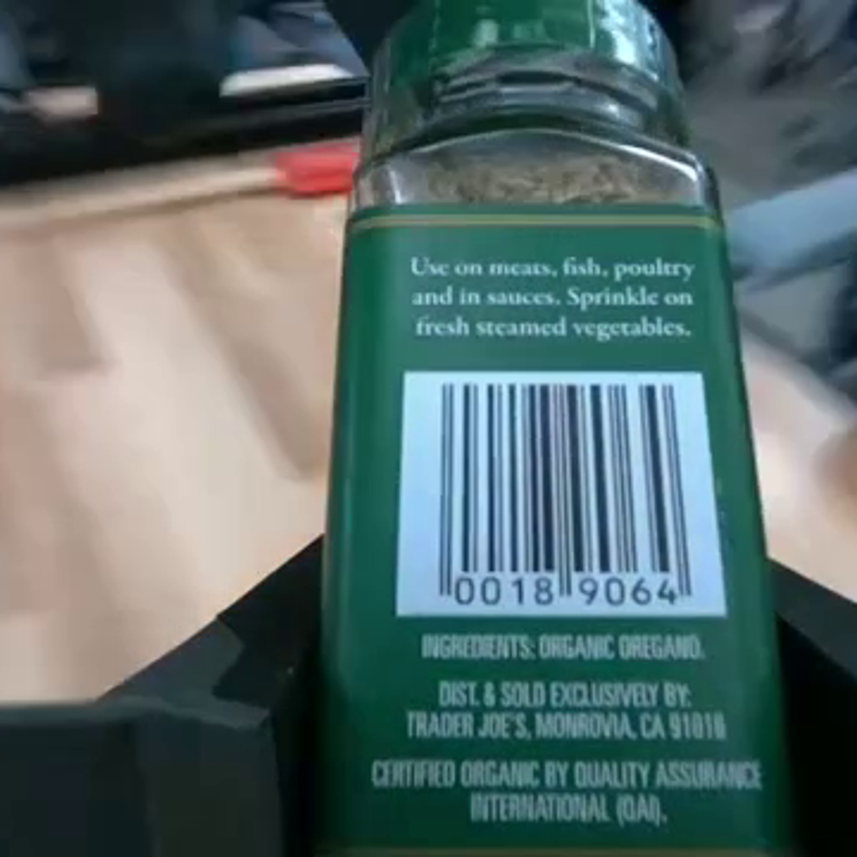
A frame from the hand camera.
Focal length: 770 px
The range from the camera to the jar at (524, 477) is 72 mm.
For a straight-on approach to the jar at (524, 477), shift the end effector 5 mm to the left and 27 mm up.
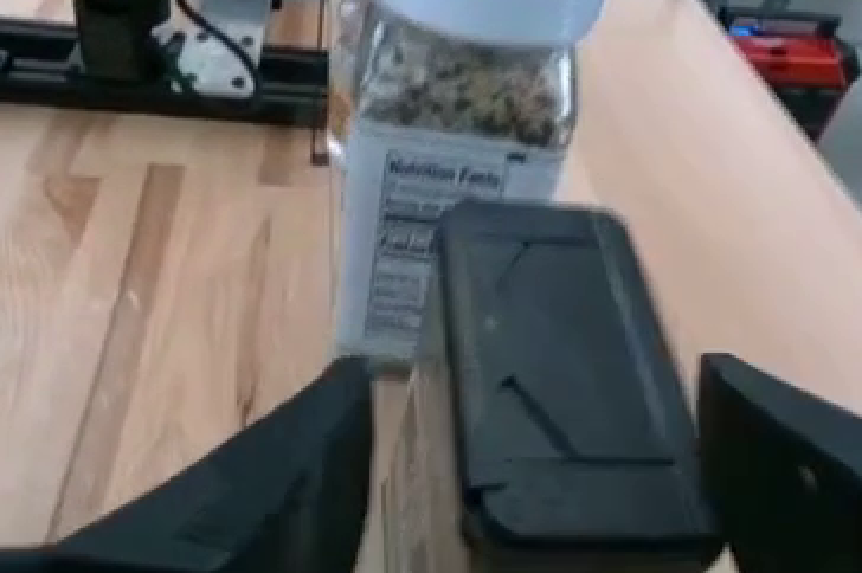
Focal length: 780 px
The range from the camera to the black tin at (560, 389) is 93 mm.
For a straight-on approach to the white-lidded jar at (453, 93), shift the end effector 13 mm to the left and 35 mm up.
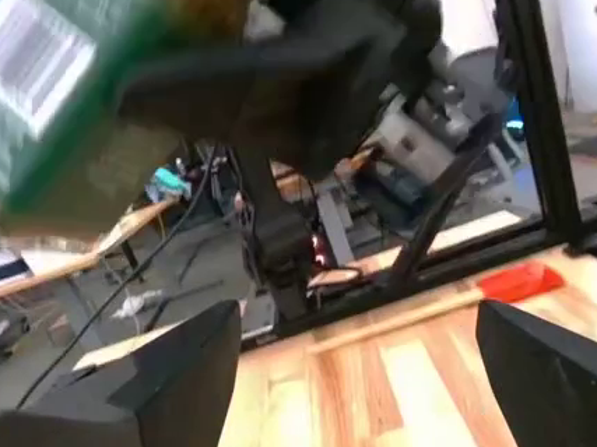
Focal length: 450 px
The range from the camera to the jar at (30, 87) is 101 mm.
For a straight-on approach to the jar at (30, 87), shift the end effector 77 mm to the left and 54 mm up.
